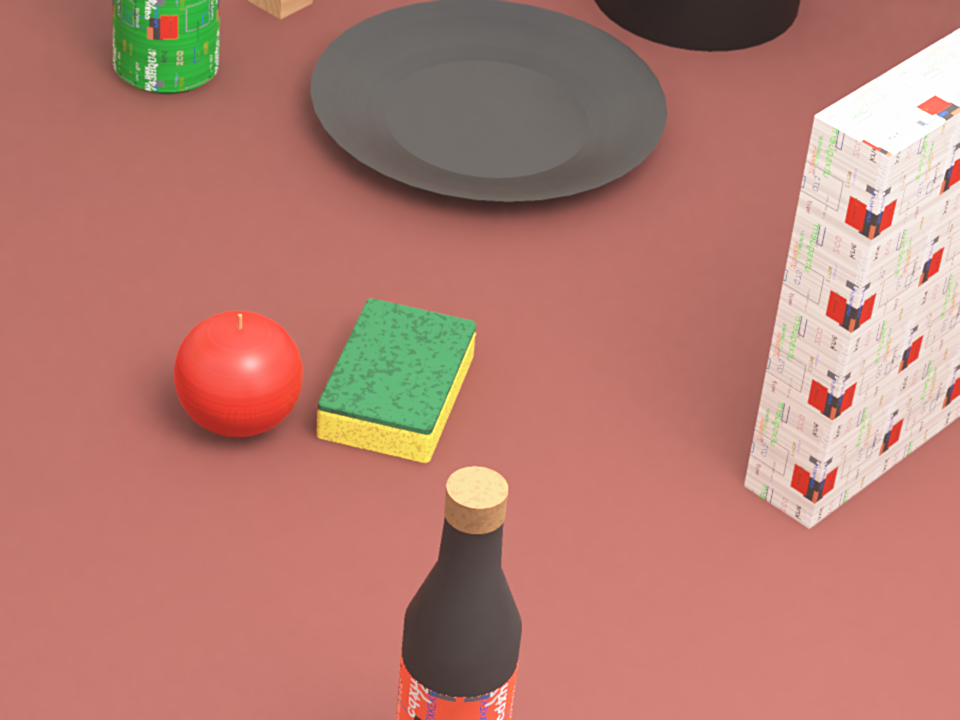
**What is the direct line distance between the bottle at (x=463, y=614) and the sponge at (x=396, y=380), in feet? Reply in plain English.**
distance from the bottle at (x=463, y=614) to the sponge at (x=396, y=380) is roughly 1.2 ft

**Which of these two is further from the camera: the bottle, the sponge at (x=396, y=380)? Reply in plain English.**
In this photo, of the bottle and the sponge at (x=396, y=380), the more distant one is the sponge.

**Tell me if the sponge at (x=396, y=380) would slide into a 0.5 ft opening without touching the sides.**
Yes

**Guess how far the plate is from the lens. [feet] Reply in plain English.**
The depth of the plate is 6.4 ft.

